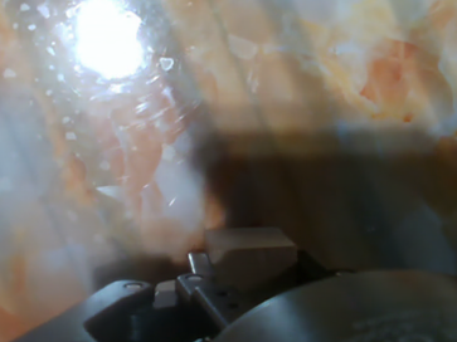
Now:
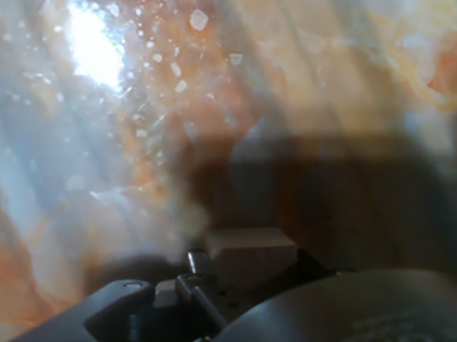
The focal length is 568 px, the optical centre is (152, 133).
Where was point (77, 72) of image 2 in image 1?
[6, 73]
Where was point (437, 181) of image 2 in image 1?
[369, 190]
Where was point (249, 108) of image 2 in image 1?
[179, 114]
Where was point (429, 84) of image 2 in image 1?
[362, 93]
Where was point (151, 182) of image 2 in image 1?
[81, 185]
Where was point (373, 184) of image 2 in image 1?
[303, 191]
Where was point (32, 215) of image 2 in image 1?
out of view
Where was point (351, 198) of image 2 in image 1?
[282, 205]
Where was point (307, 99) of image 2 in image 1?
[238, 105]
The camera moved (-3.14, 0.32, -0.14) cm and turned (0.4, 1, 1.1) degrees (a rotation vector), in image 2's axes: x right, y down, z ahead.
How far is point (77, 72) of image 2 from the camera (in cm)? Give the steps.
Same point in image 1: (6, 73)
Lens distortion: small
With the camera's turn undone = (6, 73) rotated by (-0.4, -1, -1.1) degrees = (-6, 80)
Disparity in x = -6 - 77 = -83 px
Pixels from centre = -6 - 152 = -158 px
Depth = (focal length × move right - pixels from centre × move ahead) / disparity = (568 × (-3.14) - (-158) × (-0.14)) / (-83) = (-1783.52 - 22.12) / (-83) = -1805.64 / (-83) = 21.8 cm
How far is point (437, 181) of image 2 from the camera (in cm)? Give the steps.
Same point in image 1: (369, 190)
Lens distortion: small
With the camera's turn undone = (369, 190) rotated by (-0.4, -1, -1.1) degrees = (359, 190)
Disparity in x = 359 - 437 = -78 px
Pixels from centre = 359 - 152 = 207 px
Depth = (focal length × move right - pixels from centre × move ahead) / disparity = (568 × (-3.14) - 207 × (-0.14)) / (-78) = (-1783.52 - (-28.98)) / (-78) = -1754.54 / (-78) = 22.5 cm
